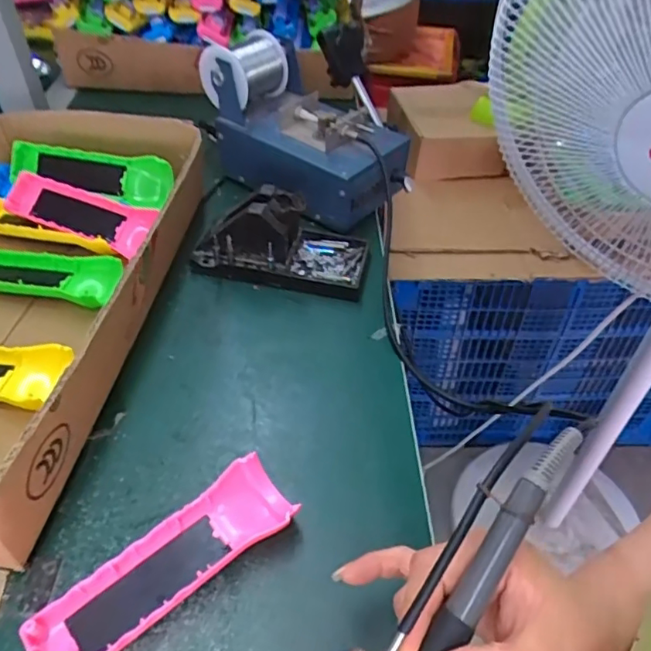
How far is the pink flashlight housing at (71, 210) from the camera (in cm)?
52.0
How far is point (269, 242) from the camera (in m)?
0.475
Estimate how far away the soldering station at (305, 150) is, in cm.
58.6
